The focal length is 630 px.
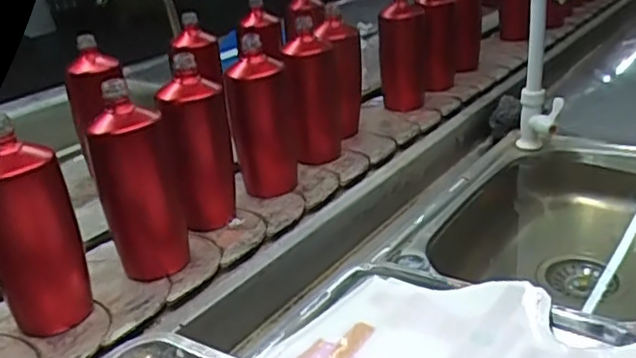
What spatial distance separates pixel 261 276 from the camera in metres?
0.655

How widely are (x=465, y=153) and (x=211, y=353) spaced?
70.3 centimetres

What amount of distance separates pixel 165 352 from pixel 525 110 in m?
0.684

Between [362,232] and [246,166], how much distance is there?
0.193 m

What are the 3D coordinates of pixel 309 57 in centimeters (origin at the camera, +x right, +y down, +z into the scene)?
(-1.2, -18.1, 93.7)

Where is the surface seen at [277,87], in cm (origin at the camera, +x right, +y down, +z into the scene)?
(-5.7, -12.7, 87.1)

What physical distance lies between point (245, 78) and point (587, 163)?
53.6 cm

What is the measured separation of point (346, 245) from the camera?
2.555ft

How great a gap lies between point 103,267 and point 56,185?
157 millimetres

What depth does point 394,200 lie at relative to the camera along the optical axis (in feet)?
2.833

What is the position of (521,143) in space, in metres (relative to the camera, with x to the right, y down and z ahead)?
(0.321, -0.056, 0.992)

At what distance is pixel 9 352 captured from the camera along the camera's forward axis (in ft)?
1.946

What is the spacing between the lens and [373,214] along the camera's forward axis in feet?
2.688

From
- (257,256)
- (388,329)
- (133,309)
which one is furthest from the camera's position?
(257,256)

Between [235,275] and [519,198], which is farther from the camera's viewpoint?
[519,198]

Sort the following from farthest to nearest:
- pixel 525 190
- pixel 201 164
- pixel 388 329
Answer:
pixel 525 190
pixel 201 164
pixel 388 329

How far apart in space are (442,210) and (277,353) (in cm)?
33.4

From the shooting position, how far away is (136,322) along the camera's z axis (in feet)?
1.968

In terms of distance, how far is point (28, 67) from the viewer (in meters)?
1.563

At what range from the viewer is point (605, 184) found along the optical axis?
0.996m

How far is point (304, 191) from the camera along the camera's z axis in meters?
0.871

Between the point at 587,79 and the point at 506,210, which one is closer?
the point at 506,210

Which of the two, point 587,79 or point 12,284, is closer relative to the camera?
point 12,284
